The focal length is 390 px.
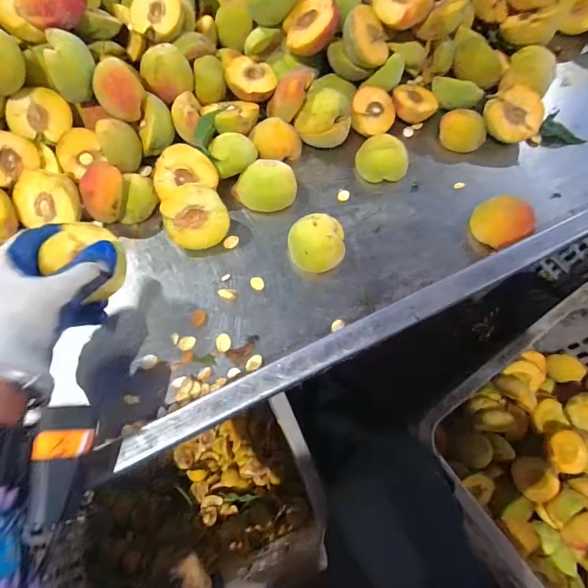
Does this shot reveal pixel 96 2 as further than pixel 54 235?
Yes

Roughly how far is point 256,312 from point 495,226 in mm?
260

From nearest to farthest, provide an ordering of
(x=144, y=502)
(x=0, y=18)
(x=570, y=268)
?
1. (x=0, y=18)
2. (x=144, y=502)
3. (x=570, y=268)

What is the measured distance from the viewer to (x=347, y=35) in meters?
0.427

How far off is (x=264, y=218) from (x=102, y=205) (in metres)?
0.164

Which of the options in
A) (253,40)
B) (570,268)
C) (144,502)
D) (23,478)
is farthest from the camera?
(570,268)

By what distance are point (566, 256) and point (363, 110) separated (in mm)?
556

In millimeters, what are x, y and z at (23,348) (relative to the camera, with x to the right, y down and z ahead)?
(-176, 35, 253)

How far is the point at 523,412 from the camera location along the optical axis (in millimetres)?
620

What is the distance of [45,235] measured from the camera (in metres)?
0.305

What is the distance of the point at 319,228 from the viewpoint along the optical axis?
37.5cm

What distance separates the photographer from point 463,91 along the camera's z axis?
446 mm

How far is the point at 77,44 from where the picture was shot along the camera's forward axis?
15.44 inches

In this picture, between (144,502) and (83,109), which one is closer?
(83,109)

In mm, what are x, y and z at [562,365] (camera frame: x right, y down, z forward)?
(474, 125, 687)

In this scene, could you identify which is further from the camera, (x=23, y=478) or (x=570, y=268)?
(x=570, y=268)

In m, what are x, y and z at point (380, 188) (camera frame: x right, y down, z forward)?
(0.097, -0.119, 0.438)

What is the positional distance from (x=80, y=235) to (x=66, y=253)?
0.018 m

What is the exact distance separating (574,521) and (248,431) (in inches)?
20.47

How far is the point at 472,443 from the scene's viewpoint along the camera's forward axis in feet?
2.018

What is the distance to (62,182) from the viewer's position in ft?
1.248

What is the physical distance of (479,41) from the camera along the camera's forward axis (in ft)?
1.530

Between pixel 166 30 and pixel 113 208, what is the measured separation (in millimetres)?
213
